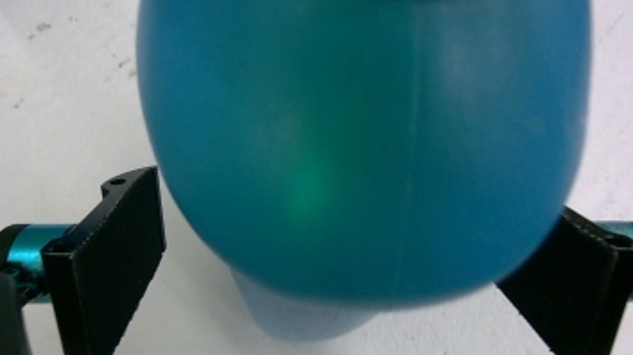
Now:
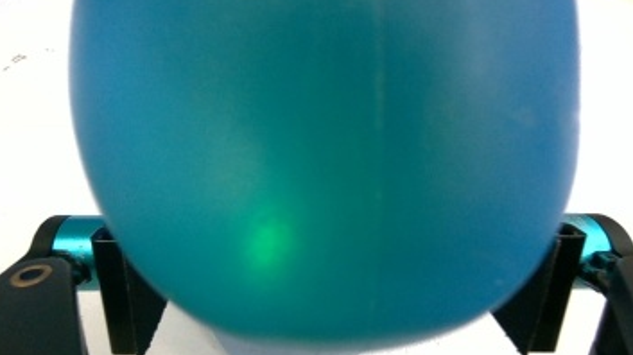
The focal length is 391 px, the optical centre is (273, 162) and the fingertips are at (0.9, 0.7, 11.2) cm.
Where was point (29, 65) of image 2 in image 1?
[53, 35]
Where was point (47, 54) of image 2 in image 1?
[71, 24]
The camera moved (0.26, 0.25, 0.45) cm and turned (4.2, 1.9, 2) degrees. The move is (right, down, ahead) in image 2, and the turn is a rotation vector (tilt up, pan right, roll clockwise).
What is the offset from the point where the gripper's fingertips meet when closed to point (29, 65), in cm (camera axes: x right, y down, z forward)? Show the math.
Match in image 1: (53, 35)
Lens distortion: small
Corrected for the turn = (53, 35) rotated by (-4.2, -1.9, -2) degrees = (36, 72)
Shift in x = 36 - 29 = 7 px, too small to triangulate
Estimated depth ≈ 24.7 cm
Right of the camera ≈ -15.6 cm
Down from the camera ≈ -6.2 cm
From the fingertips = (right, down, depth) - fingertips = (-15.6, -6.2, 24.7) - (0.9, 0.7, 11.2) = (-16.5, -6.9, 13.5) cm
Between the fingers? no
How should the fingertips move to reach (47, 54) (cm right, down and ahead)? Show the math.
Match in image 1: (71, 24)
Lens distortion: small
Corrected for the turn = (71, 24) rotated by (-4.2, -1.9, -2) degrees = (55, 61)
Shift in x = 55 - 47 = 8 px, too small to triangulate
Estimated depth ≈ 25.2 cm
Right of the camera = (x - centre x) * depth / focal length = (47 - 273) * 25.2 / 391 = -14.6 cm
Down from the camera = (y - centre y) * depth / focal length = (54 - 162) * 25.2 / 391 = -7.0 cm
From the fingertips = (right, down, depth) - fingertips = (-14.6, -7.0, 25.2) - (0.9, 0.7, 11.2) = (-15.5, -7.7, 14.0) cm
Between the fingers? no
